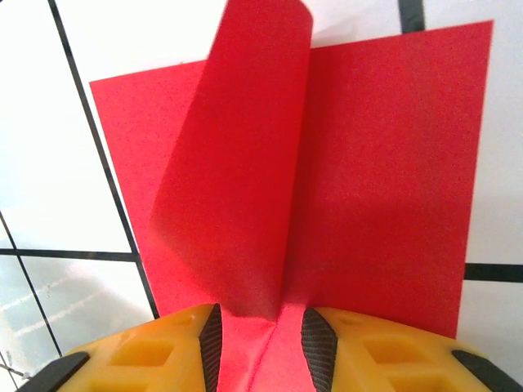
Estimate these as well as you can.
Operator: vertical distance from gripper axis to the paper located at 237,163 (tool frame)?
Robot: Up 4.4 cm
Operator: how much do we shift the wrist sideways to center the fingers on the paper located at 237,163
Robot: Left 0.8 cm
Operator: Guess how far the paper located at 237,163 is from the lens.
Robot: 8.1 cm
